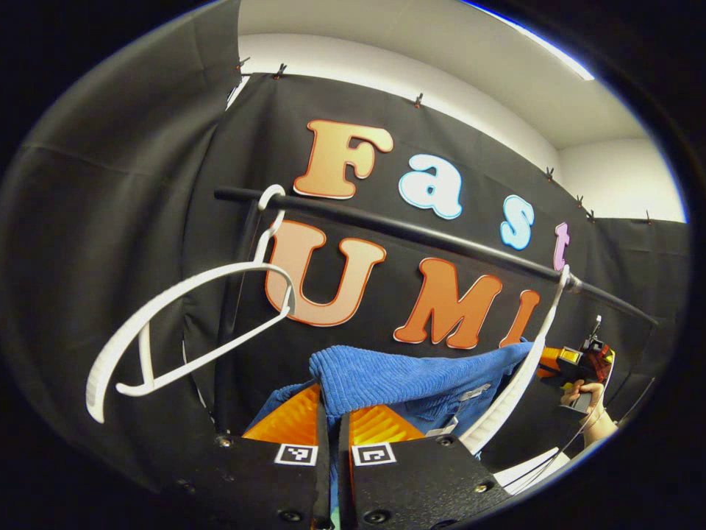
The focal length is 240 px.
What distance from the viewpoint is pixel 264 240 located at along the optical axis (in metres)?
0.23

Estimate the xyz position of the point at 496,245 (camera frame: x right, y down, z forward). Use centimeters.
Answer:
(51.0, -8.0, 72.4)

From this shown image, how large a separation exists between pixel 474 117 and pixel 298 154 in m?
0.81

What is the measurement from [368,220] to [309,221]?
43.0cm

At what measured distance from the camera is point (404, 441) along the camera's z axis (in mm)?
64

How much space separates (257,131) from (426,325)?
88.8cm

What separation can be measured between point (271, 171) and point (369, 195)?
0.992 ft

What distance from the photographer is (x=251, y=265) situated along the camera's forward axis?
0.640 feet

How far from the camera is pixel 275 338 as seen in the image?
0.65 meters

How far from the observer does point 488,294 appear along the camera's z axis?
0.72 m

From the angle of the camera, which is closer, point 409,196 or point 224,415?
point 224,415

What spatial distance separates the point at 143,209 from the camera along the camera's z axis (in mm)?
364

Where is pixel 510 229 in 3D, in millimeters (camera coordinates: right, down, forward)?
(588, -152, 727)

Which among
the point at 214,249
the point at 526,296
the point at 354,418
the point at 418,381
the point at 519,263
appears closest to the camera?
the point at 354,418

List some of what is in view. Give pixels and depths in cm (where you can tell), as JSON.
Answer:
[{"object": "blue corduroy jacket", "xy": [403, 375], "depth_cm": 13.1}, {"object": "empty white hanger", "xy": [175, 330]}, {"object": "black rail", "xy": [425, 234], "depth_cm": 20.5}]

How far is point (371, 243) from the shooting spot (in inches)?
25.17

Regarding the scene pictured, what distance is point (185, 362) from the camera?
1.886ft

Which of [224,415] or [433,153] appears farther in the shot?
[433,153]
